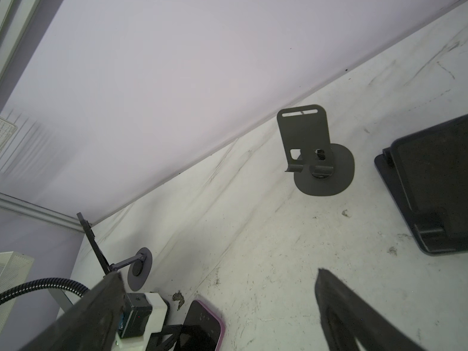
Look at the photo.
**Question:** Tell me whether the pink-cased phone located at (202, 324) sits left of the fingers.
**Answer:** yes

**Question:** how far in front of the tool tip is the pink-cased phone located at (202, 324), along the approach
Use m.
**Answer:** About 0.106 metres, forward only.

